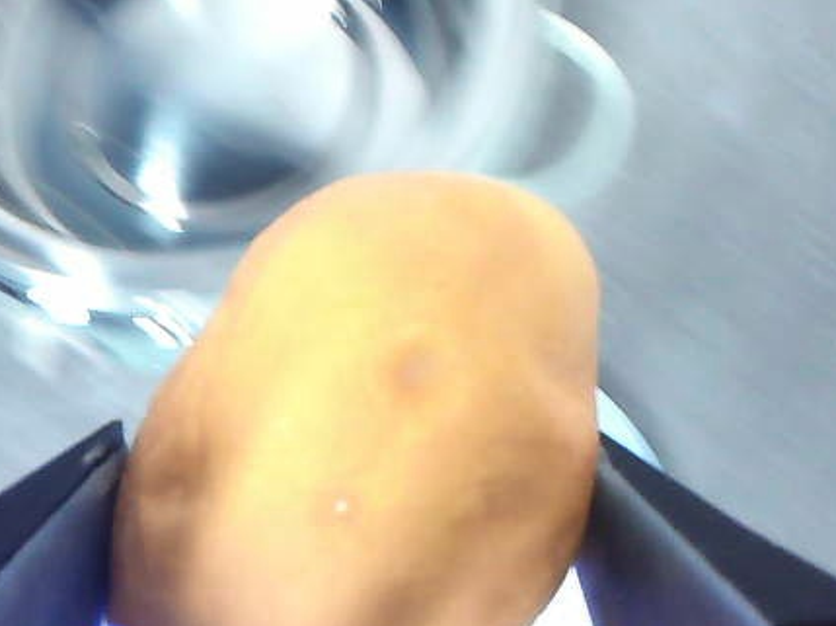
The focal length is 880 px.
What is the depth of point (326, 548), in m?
0.087
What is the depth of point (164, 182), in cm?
39.1
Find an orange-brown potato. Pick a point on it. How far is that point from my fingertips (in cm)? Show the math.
Where the fingertips would meet: pixel (346, 443), depth ~ 13.4 cm
Orange-brown potato: pixel (363, 467), depth ~ 9.0 cm
Forward = object depth - fingertip depth = 9.0 - 13.4 = -4.4 cm
Right of the fingertips ~ 0.2 cm
Down from the fingertips ~ -0.6 cm
Straight-line distance = sqrt(forward**2 + right**2 + down**2) = sqrt((-4.4)**2 + 0.2**2 + (-0.6)**2) = 4.4 cm
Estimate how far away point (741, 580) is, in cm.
8.8
